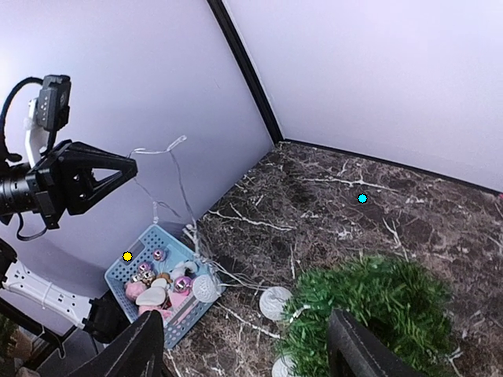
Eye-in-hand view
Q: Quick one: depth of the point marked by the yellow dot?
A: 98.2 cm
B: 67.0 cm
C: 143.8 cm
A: B
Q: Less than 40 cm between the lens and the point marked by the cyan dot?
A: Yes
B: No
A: B
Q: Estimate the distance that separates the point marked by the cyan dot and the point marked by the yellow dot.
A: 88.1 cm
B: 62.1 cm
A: B
